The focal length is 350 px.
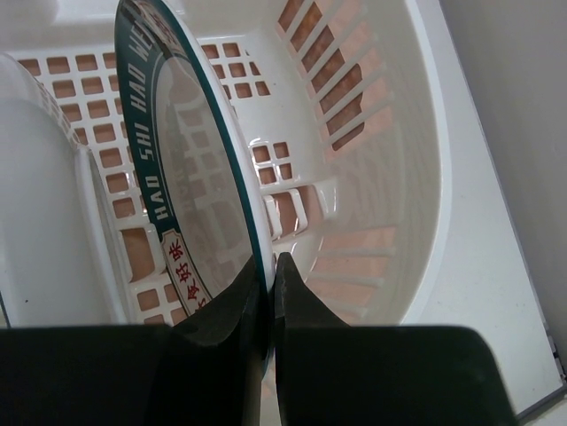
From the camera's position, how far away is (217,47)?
33.7cm

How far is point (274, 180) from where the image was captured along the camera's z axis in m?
0.337

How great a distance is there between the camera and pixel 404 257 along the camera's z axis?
0.211 meters

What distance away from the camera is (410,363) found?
31mm

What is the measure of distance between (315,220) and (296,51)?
0.160 metres

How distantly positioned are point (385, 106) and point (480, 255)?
26.8cm

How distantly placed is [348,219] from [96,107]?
23.3 centimetres

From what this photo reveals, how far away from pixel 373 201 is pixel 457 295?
0.712ft

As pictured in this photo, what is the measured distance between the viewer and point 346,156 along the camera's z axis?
298 mm

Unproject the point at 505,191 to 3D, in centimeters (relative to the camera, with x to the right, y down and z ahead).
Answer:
(29.1, -3.2, 45.9)

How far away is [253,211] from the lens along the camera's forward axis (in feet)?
0.352

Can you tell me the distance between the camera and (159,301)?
0.287m

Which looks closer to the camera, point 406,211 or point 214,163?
point 214,163

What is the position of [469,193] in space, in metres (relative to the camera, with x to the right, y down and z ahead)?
(0.225, -0.027, 0.426)

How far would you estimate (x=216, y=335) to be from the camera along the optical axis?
6.7 centimetres

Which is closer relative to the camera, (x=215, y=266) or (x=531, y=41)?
(x=215, y=266)

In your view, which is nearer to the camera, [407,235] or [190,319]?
[190,319]

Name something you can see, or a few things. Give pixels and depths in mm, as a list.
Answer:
- dark-green-rimmed plate [190,169]: 202 mm
